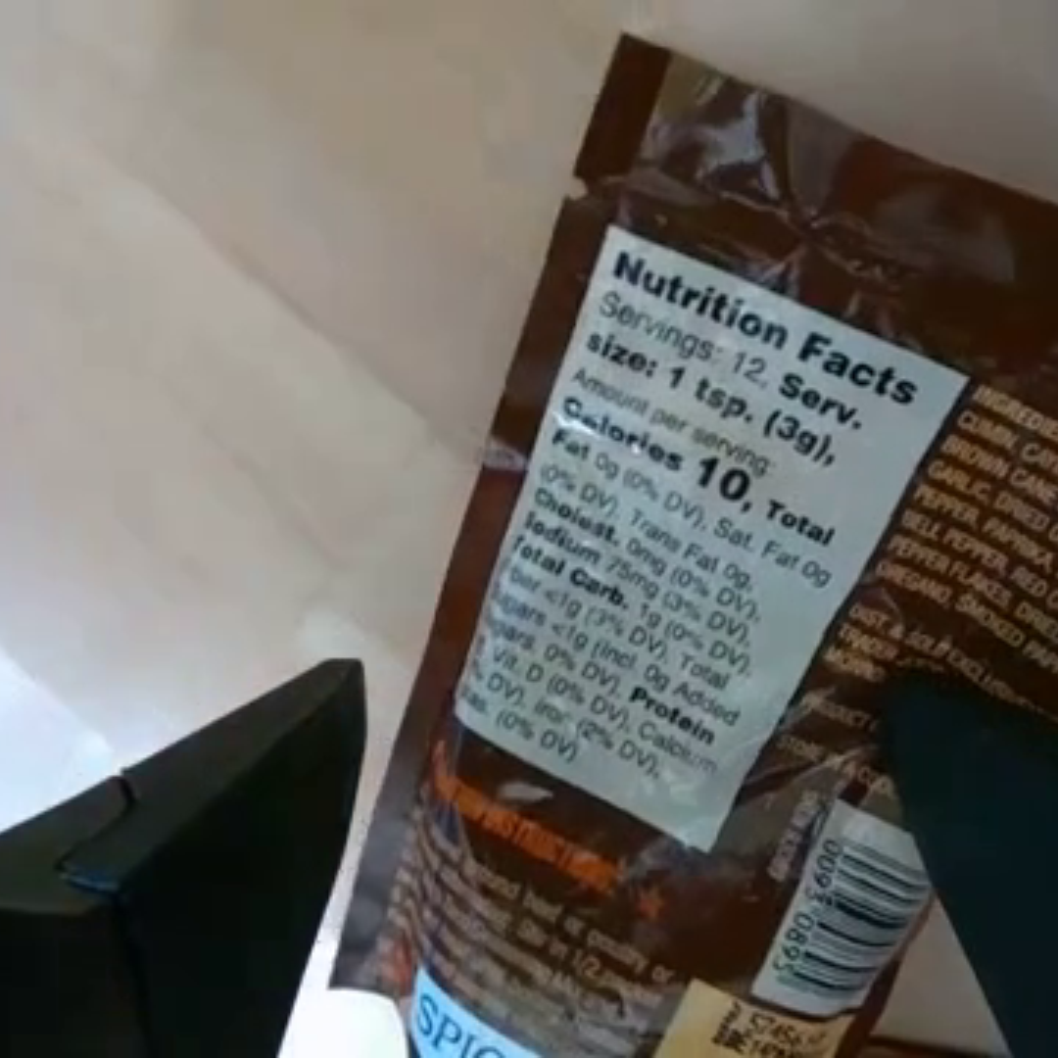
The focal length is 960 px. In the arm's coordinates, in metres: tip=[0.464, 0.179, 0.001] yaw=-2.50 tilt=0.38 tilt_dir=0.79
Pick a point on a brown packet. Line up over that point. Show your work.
Brown packet: pixel (768, 589)
Spot straight below the gripper: (625, 705)
Gap right in the picture ≈ 0.014 m
Gap up in the picture ≈ 0.017 m
Picture right, in the arm's axes = (cos(yaw), sin(yaw)) = (cos(-2.50), sin(-2.50)) = (-0.801, -0.598)
Picture up, in the arm's axes = (-sin(yaw), cos(yaw)) = (0.598, -0.801)
Move = gap right × picture right + gap up × picture up = 0.014 × (-0.801, -0.598) + 0.017 × (0.598, -0.801) = (-0.001, -0.022) m
New position = tip + move = (0.464, 0.179) + (-0.001, -0.022) = (0.463, 0.157) m
Distance to move = √((-0.001)² + (-0.022)²) = 0.022 m
Lined up already (within 0.02 m)? 0.022 ≥ 0.02, so no
